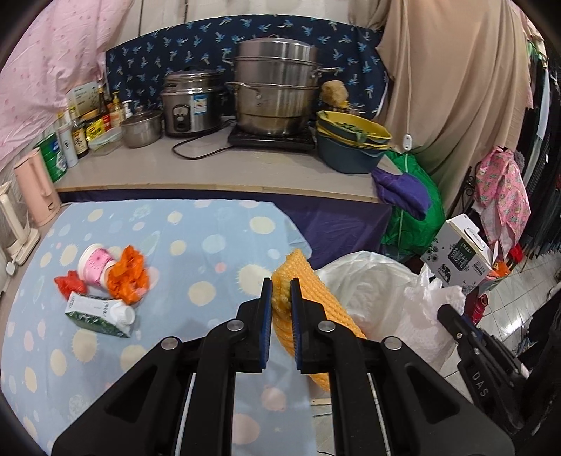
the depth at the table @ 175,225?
That's 0.416 m.

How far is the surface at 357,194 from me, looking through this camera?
The surface at 357,194 sits about 0.528 m away.

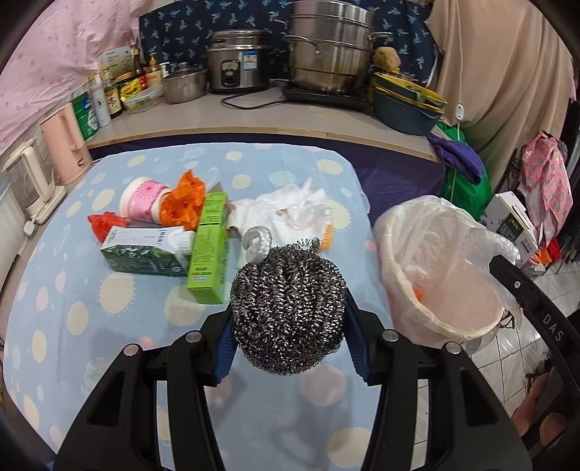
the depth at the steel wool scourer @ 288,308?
That's 0.079 m.

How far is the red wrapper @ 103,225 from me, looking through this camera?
The red wrapper @ 103,225 sits about 0.237 m away.

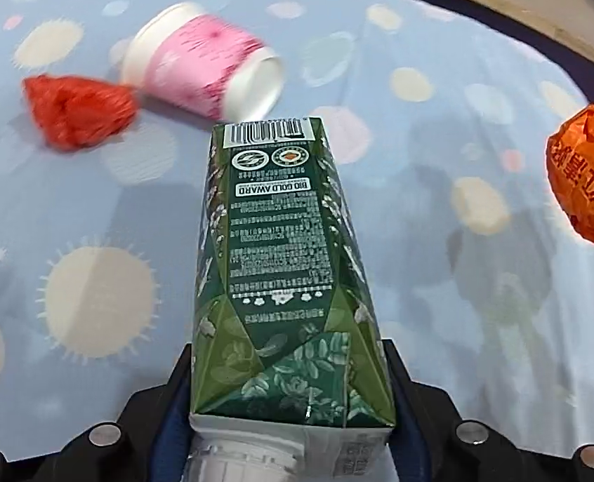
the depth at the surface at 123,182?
That's 0.241 m.

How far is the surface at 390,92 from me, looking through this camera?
The surface at 390,92 sits about 0.305 m away.

